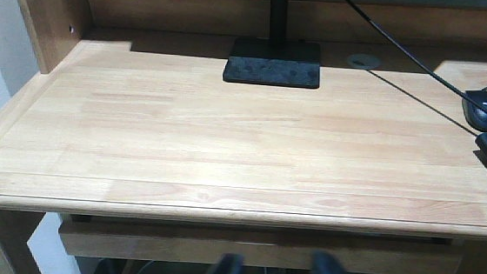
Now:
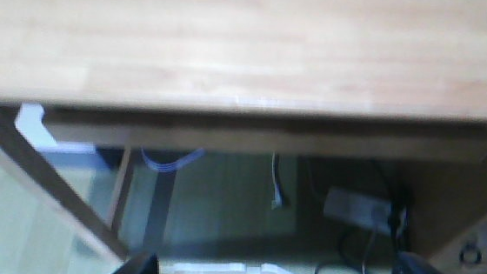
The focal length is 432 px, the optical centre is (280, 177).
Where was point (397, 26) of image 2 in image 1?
[368, 160]
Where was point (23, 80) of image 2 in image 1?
[54, 189]
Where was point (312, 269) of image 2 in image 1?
out of view
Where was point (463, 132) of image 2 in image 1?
[432, 246]
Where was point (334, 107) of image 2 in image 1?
[318, 216]
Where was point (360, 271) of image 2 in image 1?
out of view
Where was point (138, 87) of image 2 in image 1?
[151, 197]
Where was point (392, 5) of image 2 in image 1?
[363, 145]
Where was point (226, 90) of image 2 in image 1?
[226, 200]
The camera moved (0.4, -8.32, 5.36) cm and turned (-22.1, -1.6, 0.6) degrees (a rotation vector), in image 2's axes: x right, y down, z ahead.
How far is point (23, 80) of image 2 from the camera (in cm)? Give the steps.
Match in image 1: (54, 189)
Lens distortion: small
Without the rotation = (54, 189) rotated by (22.1, 1.6, -0.6) degrees = (54, 19)
Disparity in y = 19 - 80 = -61 px
Pixels from centre = 19 - 177 = -158 px
Depth = (focal length * move down - pixels from centre * move ahead) / disparity = (432 * (-8.32) - (-158) * 5.36) / (-61) = (-3594.24 - (-846.88)) / (-61) = -2747.36 / (-61) = 45.0 cm
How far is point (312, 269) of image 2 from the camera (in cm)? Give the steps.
Match in image 1: out of view, so can't triangulate
Depth ≈ 114.6 cm
